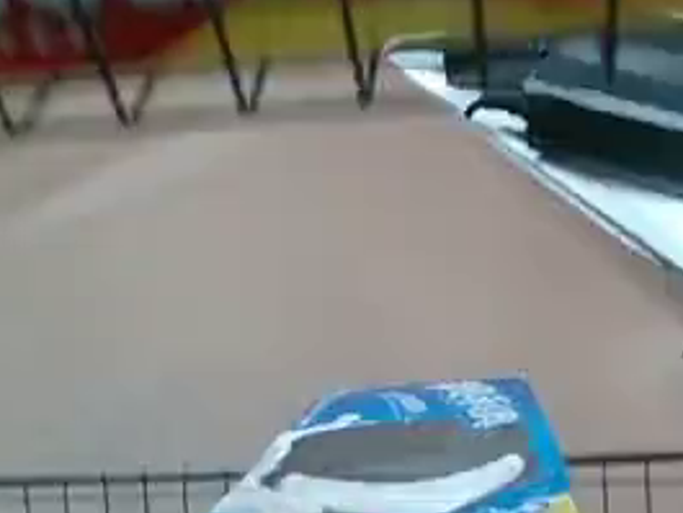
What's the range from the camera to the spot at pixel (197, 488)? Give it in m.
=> Looks like 0.516 metres.
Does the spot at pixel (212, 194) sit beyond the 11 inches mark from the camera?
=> yes
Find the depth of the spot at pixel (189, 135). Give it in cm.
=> Maybe 77.3 centimetres.
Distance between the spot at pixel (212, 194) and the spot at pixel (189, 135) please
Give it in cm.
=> Just about 8.3 centimetres.
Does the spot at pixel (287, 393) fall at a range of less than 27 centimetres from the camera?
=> no
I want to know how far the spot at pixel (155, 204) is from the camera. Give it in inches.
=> 28.0 inches from the camera.
